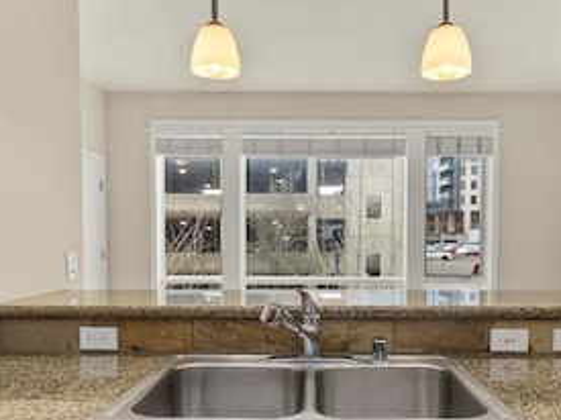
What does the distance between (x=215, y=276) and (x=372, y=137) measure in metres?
2.00

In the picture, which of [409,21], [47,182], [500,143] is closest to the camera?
[47,182]

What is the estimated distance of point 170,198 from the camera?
5.25 metres

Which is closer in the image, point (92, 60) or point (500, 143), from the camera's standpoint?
point (92, 60)

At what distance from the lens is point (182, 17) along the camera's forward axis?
3480 millimetres

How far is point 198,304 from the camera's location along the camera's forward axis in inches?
65.1

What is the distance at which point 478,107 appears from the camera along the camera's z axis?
5086mm

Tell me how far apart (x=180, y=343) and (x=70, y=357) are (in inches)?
12.8

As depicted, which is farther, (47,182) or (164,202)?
(164,202)

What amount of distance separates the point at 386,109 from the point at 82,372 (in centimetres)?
420

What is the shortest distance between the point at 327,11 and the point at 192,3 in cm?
80

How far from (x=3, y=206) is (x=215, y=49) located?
86 centimetres

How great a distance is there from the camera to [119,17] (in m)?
3.50

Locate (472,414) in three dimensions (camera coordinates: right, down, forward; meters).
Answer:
(0.46, 0.49, 1.23)

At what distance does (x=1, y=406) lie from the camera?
114 cm

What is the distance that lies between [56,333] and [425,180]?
4.03 m

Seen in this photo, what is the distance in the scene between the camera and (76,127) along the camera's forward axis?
7.26ft

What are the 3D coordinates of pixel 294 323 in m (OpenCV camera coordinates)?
(0.04, 0.33, 1.51)

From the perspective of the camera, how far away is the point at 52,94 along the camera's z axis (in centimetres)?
204

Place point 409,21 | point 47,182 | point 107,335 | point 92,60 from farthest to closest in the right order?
1. point 92,60
2. point 409,21
3. point 47,182
4. point 107,335

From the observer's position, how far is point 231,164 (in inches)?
203

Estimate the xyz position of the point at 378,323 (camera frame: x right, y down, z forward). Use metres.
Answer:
(0.30, 0.34, 1.58)

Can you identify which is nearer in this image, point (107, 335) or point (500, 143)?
point (107, 335)
